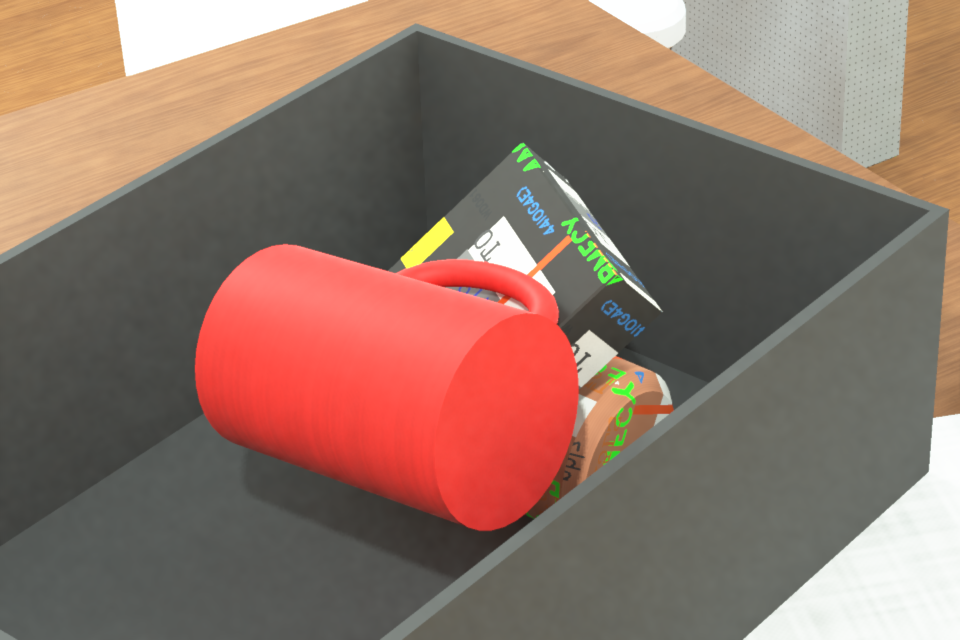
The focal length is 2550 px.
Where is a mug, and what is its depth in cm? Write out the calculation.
Position in the image: (394, 379)
Edges: (213, 298), (573, 427)
Span in pixels = √((573 − 213)² + (427 − 298)²) = 382 px
Physical span ≈ 13.1 cm
Distance = focal length × physical span ÷ span in pixels = 2550 × 13.1 ÷ 382 = 87.4 cm
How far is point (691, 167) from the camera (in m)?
1.007
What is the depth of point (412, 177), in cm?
110.7
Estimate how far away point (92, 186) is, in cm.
121.8
